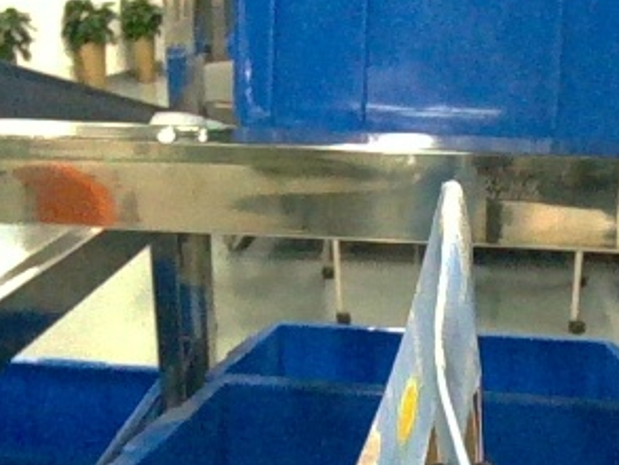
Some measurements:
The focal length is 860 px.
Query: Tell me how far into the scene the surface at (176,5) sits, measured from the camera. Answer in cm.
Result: 102.7 cm
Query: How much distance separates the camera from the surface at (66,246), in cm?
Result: 89.2 cm
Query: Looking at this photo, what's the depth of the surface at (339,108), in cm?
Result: 64.0 cm
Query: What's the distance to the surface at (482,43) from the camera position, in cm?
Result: 61.6 cm
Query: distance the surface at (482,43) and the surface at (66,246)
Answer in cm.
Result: 48.5 cm
